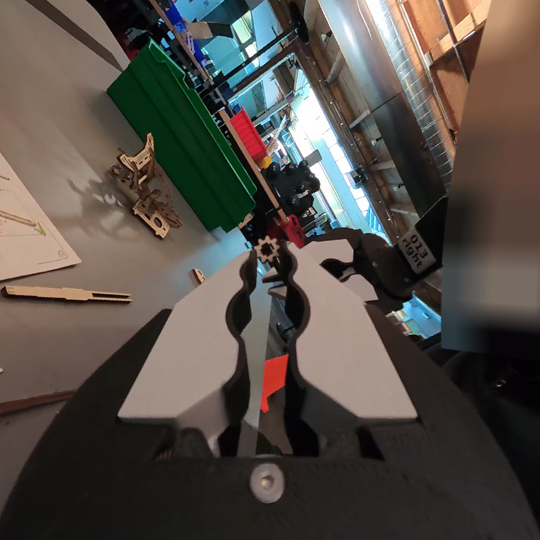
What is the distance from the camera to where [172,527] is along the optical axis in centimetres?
4.3

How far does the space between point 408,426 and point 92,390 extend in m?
0.071

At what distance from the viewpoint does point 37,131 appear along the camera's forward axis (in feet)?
0.850

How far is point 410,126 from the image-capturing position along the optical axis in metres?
3.998

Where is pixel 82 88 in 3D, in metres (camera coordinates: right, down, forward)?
(-0.243, -0.233, 0.387)

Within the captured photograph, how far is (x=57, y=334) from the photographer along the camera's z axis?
0.565 ft

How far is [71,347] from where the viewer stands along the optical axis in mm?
176

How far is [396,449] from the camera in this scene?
0.184 ft

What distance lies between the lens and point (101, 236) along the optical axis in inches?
10.18

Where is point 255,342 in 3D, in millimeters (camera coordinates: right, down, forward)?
(-23, 117, 458)

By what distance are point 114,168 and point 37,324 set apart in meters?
0.225

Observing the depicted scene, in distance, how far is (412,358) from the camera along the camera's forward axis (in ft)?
0.249

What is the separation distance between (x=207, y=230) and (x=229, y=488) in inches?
20.39

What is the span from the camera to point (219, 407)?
0.067 metres

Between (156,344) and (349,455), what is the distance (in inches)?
2.16

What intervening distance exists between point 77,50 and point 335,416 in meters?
0.601

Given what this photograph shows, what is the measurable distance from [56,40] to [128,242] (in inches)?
13.01

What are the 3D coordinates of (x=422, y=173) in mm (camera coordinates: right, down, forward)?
(2131, -1322, 4133)
